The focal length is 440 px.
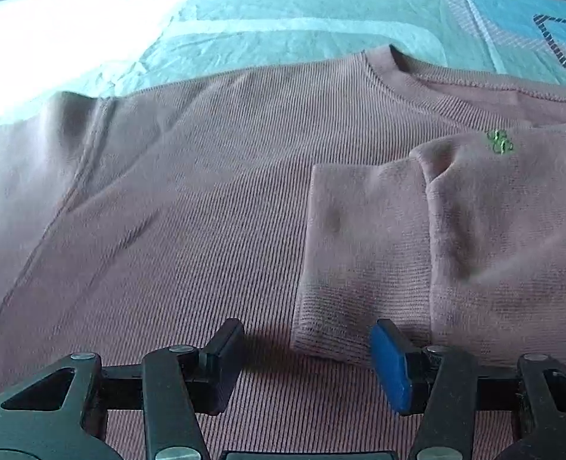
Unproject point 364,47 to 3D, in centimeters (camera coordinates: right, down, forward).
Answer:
(5.7, -13.0, 29.5)

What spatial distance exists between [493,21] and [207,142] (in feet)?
0.867

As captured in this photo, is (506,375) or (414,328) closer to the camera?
(506,375)

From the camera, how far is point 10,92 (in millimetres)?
312

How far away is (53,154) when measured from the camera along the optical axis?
0.796 ft

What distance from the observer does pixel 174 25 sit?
1.128 feet

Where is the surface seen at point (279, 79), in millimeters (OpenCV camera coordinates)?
(-3, -94, 268)

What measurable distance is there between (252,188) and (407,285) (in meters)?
0.087

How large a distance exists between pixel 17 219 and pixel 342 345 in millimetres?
183

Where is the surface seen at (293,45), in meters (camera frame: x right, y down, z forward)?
(0.006, -0.133, 0.303)

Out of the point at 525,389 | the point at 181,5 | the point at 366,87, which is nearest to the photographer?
the point at 525,389

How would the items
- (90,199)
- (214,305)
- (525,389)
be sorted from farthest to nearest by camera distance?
(90,199) > (214,305) > (525,389)

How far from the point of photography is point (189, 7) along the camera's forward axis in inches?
14.35

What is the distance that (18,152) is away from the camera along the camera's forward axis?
256 mm

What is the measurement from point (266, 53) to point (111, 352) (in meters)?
0.227

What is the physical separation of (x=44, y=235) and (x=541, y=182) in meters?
0.246

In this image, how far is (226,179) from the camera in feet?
0.712

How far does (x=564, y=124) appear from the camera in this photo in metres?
0.223

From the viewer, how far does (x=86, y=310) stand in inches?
6.85

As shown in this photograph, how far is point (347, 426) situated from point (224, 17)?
32.6 centimetres

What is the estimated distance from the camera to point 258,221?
0.646 feet

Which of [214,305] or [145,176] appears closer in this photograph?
[214,305]

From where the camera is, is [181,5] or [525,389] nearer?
[525,389]
